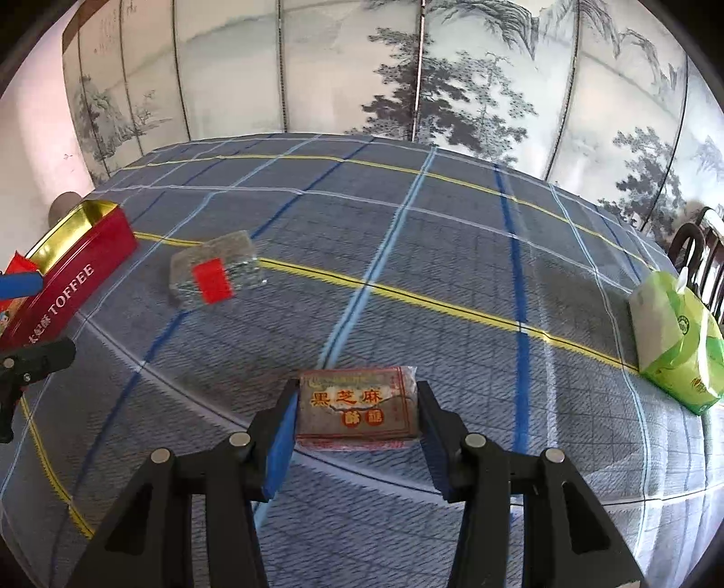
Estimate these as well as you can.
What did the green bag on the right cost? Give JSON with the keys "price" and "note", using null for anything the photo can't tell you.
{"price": null, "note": "The photo doesn't show what the bag cost."}
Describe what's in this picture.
A gripper holds a small wrapped packet with Chinese writing over a table with a plaid cloth, with another clear packet, a red tin and a green bag around it and a landscape-painted folding screen behind.
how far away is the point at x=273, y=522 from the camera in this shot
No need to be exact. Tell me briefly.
It's 9cm away.
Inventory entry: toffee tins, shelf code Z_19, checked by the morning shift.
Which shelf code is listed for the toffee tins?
The toffee tins are listed under shelf code Z_19.
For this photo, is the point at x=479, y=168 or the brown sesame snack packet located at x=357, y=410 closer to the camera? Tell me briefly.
The nearer one is the brown sesame snack packet located at x=357, y=410.
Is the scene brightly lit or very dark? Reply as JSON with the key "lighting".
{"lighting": "brightly lit"}
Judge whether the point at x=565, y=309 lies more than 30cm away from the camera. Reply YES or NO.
NO
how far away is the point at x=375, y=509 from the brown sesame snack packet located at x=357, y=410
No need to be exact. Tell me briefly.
That's roughly 5cm.
